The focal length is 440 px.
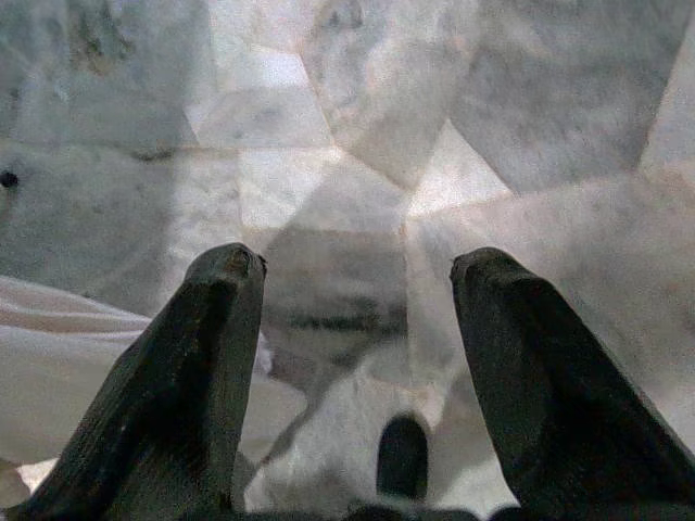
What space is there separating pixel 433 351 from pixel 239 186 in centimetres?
44.1

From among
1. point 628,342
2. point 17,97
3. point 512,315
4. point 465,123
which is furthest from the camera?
point 17,97

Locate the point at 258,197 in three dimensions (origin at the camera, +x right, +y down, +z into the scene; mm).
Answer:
(-159, -104, 776)

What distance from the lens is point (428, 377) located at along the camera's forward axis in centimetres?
65.2

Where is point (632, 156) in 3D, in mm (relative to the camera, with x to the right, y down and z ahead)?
(453, -158, 695)

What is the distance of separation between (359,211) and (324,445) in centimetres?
37.2

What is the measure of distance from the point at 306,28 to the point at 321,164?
29.2 centimetres

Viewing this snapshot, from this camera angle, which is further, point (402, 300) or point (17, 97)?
point (17, 97)

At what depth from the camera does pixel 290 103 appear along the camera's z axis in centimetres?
81.3

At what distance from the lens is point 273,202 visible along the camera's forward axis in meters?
0.77

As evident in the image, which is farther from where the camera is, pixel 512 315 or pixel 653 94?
pixel 653 94

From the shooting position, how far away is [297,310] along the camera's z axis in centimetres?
70.8

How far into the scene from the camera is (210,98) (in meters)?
0.85

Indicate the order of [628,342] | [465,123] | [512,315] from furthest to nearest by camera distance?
[465,123]
[628,342]
[512,315]

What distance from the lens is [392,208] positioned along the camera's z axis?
2.391ft

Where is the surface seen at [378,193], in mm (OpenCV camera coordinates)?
(50, -104, 739)

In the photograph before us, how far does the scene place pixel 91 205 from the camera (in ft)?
2.76

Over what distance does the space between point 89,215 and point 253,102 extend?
1.259 feet

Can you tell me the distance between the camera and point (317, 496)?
63.4 centimetres

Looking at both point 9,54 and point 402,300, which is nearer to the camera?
point 402,300

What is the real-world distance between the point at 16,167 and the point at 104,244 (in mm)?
274

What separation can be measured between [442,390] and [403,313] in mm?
127

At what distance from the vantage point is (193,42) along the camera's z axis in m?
0.88
